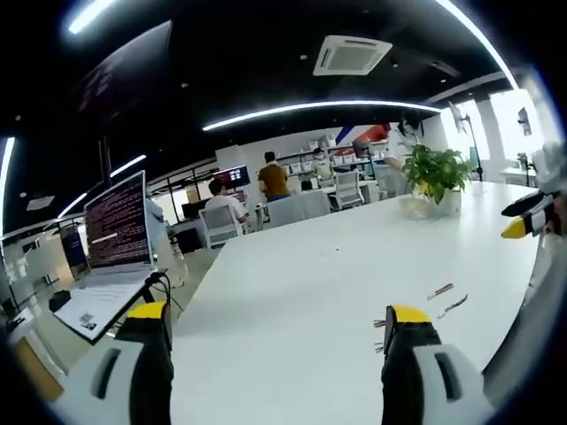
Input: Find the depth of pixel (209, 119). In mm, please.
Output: Roughly 3369 mm.
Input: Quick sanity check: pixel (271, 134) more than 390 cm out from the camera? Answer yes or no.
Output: Yes.
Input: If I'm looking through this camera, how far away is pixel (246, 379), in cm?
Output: 21.1 cm or so.
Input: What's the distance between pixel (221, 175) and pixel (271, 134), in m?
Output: My estimate is 2.522 m.
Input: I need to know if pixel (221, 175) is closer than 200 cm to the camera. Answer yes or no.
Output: No.
